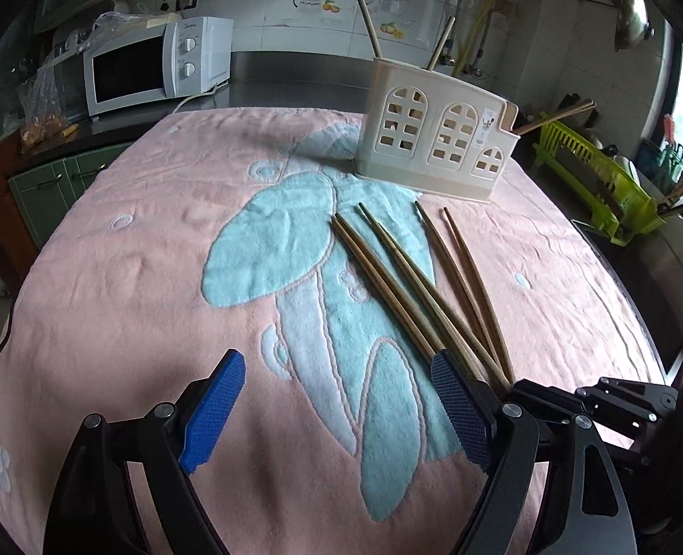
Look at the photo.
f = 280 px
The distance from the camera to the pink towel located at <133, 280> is 7 in.
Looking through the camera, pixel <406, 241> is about 10 in away.
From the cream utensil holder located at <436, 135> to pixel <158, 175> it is 13 in.
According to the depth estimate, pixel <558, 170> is 23 in from the camera.
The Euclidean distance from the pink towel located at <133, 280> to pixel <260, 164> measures 8 in.
